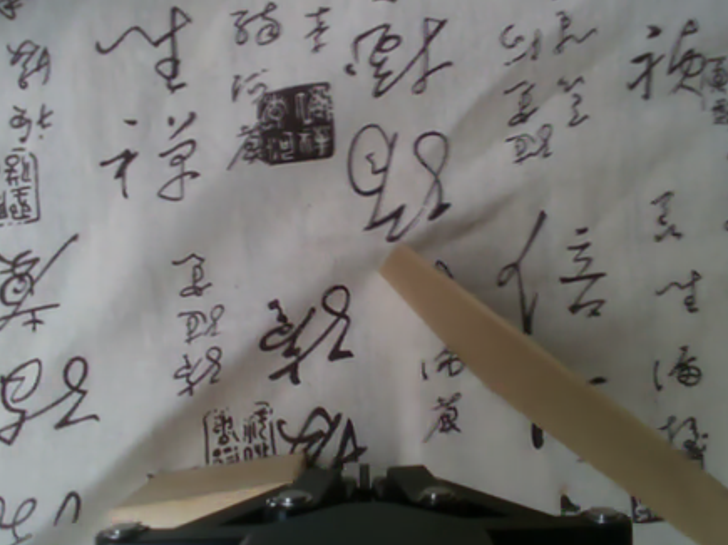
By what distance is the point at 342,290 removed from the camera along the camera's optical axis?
0.996 feet

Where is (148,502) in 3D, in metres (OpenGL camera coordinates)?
(-0.073, -0.078, -0.258)

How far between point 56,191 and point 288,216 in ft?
0.305

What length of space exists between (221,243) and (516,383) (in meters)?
0.128

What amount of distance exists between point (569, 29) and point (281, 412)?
19.4cm

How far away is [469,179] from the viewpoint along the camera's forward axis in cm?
30.7

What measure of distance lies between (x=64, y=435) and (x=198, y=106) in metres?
0.140

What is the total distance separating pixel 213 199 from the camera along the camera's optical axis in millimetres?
304

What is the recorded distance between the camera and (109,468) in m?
0.298

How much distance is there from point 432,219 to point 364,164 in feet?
0.117

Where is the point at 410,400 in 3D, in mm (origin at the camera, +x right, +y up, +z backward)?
(19, -51, -302)

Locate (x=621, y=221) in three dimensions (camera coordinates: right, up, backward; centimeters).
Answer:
(10.5, 2.1, -30.7)

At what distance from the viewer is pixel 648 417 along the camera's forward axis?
0.301 metres

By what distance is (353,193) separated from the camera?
0.305m

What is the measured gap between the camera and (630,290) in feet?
1.000

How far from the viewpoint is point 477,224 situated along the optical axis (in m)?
0.306

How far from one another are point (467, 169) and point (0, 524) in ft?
0.752

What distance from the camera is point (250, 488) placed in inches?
10.09
